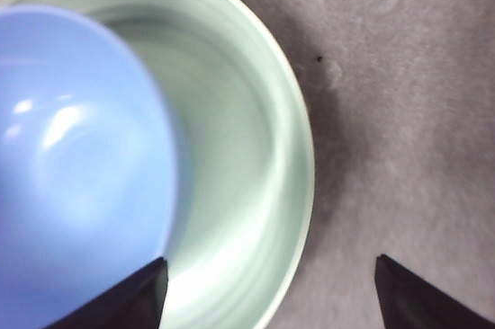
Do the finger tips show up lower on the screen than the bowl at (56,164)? Yes
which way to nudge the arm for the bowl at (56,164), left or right Left
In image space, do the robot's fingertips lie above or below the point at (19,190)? Below
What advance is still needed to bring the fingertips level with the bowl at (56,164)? 3.9 inches
